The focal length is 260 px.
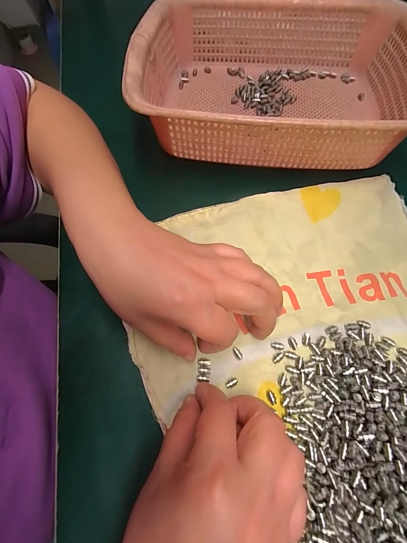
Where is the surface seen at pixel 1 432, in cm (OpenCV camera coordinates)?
(-14.0, 11.1, 17.9)

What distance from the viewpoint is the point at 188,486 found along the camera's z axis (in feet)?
0.402

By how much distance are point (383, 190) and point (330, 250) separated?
9.0 centimetres

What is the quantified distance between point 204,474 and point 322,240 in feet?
0.706

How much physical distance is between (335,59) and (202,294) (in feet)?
1.236

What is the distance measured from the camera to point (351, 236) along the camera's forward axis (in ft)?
0.834

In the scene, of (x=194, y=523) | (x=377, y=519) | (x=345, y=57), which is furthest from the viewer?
(x=345, y=57)

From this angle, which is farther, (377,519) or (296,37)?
(296,37)

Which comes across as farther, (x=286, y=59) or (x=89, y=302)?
(x=286, y=59)

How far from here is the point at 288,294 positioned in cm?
23.3

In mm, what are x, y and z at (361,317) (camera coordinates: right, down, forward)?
(136, 39, 222)

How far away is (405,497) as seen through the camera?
0.524 feet

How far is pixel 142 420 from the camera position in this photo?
7.84 inches

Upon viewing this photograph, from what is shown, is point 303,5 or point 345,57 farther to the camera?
point 345,57

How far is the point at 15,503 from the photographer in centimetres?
17.2

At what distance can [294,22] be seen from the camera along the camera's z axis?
313 mm

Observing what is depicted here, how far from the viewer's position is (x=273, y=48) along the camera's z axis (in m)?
0.336

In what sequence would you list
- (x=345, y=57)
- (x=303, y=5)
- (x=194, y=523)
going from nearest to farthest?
(x=194, y=523), (x=303, y=5), (x=345, y=57)

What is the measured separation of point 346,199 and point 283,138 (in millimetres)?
93

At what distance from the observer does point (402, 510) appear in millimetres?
157

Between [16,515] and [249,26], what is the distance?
0.521 m

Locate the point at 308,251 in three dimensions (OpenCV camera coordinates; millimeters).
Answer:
(101, -20, 250)
